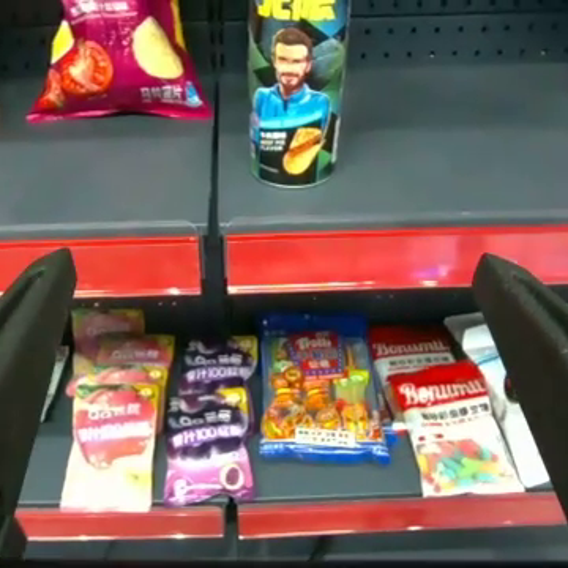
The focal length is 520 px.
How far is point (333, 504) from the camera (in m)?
0.632
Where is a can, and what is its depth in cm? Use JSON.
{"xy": [297, 49], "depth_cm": 32.0}
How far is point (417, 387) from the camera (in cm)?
69.4
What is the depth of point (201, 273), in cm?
34.9
